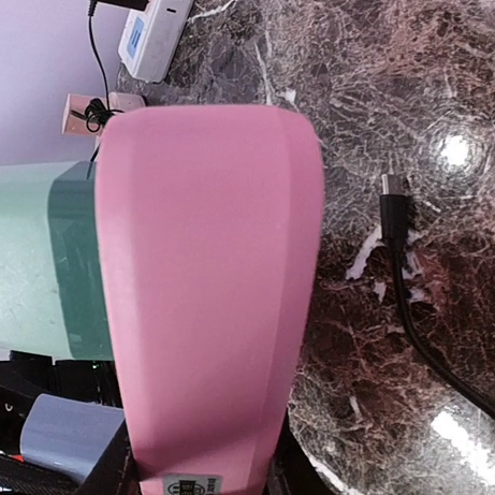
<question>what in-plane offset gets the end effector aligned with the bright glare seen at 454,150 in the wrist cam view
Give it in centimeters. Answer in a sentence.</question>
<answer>8.0 cm to the right and 7.1 cm up should do it.</answer>
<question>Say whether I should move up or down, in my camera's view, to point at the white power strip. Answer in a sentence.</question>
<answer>Move up in the image.</answer>
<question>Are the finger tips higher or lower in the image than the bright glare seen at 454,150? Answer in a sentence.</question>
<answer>In the image, the finger tips appear lower than the bright glare seen at 454,150.</answer>
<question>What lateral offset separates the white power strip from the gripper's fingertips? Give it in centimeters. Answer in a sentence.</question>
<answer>It comes to 4.0 cm to the left.</answer>
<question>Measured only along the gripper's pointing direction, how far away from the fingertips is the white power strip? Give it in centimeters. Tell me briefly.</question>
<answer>Estimated 24.4 cm.</answer>
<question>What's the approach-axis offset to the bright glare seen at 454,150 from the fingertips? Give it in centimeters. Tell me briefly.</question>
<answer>The bright glare seen at 454,150: 3.6 cm.</answer>
